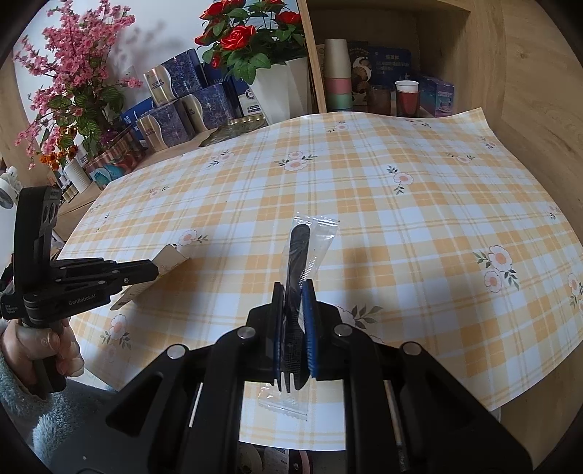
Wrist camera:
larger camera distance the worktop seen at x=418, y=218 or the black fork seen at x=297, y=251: the worktop
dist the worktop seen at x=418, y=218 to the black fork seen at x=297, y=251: 18.3 cm
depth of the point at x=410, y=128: 41.0 cm
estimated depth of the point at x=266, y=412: 13.7 cm
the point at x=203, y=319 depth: 20.6 cm
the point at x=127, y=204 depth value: 43.0 cm
